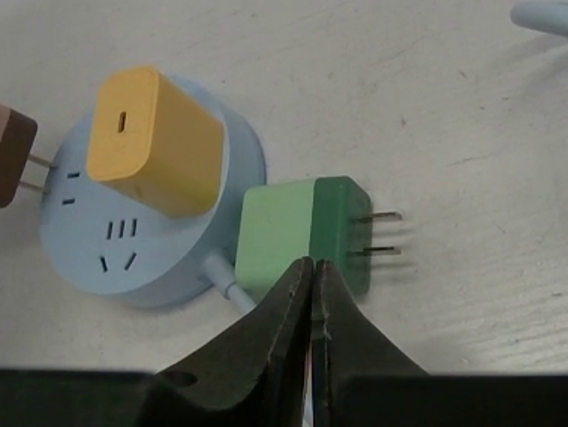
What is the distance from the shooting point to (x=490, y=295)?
0.197 metres

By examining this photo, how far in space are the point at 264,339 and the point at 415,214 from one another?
0.138 metres

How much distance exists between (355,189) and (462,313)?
0.190ft

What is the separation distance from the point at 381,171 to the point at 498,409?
204 millimetres

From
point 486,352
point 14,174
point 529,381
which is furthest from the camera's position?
point 14,174

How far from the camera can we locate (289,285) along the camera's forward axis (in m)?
0.125

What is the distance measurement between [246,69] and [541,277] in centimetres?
16.6

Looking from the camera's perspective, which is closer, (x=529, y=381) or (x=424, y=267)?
(x=529, y=381)

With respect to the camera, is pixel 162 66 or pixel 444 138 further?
pixel 162 66

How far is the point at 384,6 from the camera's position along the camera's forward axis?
25.8cm

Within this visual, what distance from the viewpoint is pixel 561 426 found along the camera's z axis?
31mm

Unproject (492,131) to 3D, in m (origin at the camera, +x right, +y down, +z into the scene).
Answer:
(0.079, -0.031, 0.216)

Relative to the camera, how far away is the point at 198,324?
249mm

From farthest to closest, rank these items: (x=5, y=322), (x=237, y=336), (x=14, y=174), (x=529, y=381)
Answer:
(x=5, y=322) > (x=14, y=174) > (x=237, y=336) > (x=529, y=381)

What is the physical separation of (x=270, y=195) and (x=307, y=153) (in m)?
0.039

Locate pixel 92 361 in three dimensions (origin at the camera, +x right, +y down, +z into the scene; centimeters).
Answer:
(-8.5, 6.6, 26.9)

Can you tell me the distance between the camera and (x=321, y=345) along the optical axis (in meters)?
0.094

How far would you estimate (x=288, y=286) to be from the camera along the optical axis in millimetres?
124

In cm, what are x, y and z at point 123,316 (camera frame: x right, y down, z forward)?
(-7.1, 4.6, 26.8)

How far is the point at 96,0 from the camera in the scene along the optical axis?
0.356 m

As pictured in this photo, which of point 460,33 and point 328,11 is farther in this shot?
point 328,11

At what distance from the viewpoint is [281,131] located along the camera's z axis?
0.859 ft

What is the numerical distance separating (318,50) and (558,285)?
5.80 inches
